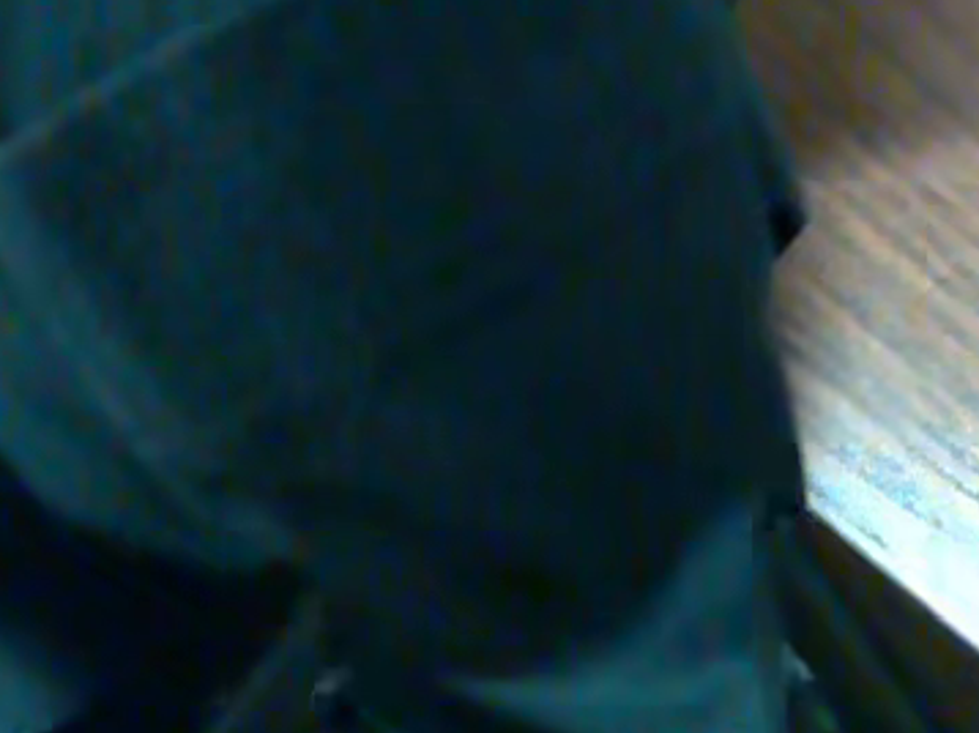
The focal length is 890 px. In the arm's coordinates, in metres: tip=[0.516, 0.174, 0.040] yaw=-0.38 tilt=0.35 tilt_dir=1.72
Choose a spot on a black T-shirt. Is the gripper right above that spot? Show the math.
Black T-shirt: at (389, 296)
Where the gripper would land: (569, 640)
Offset right in the picture ~ -0.016 m
Offset up in the picture ~ 0.038 m
Picture right, in the arm's axes = (cos(yaw), sin(yaw)) = (cos(-0.38), sin(-0.38)) = (0.929, -0.371)
Picture up, in the arm's axes = (-sin(yaw), cos(yaw)) = (0.371, 0.929)
Move = offset right * picture right + offset up * picture up = -0.016 * (0.929, -0.371) + 0.038 * (0.371, 0.929) = (-0.001, 0.041) m
Target = tip + move = (0.516, 0.174) + (-0.001, 0.041) = (0.515, 0.215) m
Length of the move = sqrt((-0.001)**2 + 0.041**2) = 0.041 m
Lined up (within 0.02 m)? 0.041 >= 0.02, so no
